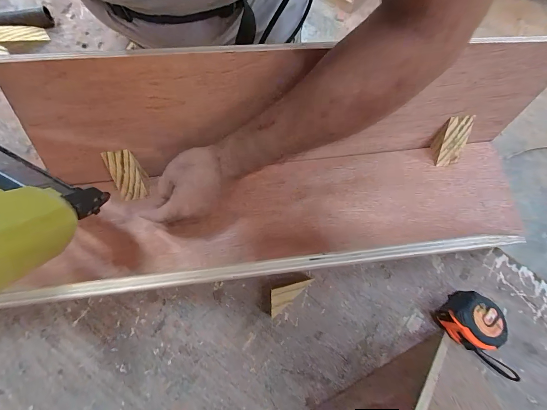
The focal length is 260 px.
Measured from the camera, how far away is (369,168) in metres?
0.413

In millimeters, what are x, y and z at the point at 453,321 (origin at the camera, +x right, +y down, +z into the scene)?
(229, 148, 334)

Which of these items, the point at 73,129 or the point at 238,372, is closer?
the point at 73,129

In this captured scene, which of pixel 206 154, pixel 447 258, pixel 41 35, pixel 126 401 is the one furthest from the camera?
pixel 41 35

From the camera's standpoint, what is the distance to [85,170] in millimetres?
383

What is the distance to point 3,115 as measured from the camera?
1.458ft

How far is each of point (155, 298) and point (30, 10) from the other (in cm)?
59.3

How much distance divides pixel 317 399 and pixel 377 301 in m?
0.151

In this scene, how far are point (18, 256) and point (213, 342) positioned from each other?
0.246 meters

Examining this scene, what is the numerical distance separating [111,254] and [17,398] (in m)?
0.205

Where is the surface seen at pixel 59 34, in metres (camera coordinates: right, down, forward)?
(-0.396, -0.316, 0.489)

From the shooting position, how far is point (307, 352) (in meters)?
0.362

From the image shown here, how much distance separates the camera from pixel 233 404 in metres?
0.345

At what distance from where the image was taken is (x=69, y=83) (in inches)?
10.65

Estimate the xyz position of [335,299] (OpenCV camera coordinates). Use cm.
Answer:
(9.0, 13.6, 37.9)

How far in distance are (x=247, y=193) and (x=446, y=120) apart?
31.0cm

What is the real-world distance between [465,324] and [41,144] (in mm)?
571

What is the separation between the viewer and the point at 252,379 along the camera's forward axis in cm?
35.4

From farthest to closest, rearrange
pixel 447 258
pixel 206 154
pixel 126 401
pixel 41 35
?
pixel 41 35
pixel 447 258
pixel 126 401
pixel 206 154

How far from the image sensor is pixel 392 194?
0.403 m

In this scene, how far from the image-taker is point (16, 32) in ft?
1.524

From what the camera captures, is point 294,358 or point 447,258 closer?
point 294,358

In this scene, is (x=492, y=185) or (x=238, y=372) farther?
(x=492, y=185)
